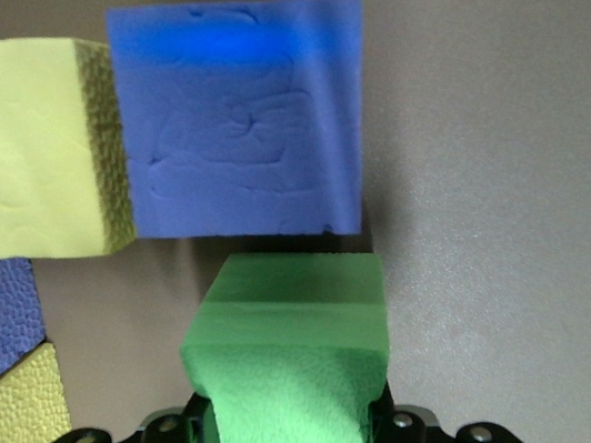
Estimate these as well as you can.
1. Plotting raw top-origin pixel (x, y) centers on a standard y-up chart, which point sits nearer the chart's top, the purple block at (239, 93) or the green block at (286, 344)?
The green block
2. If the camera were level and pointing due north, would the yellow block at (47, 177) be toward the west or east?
West
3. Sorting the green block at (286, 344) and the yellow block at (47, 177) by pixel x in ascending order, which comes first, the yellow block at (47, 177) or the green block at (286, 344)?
The yellow block
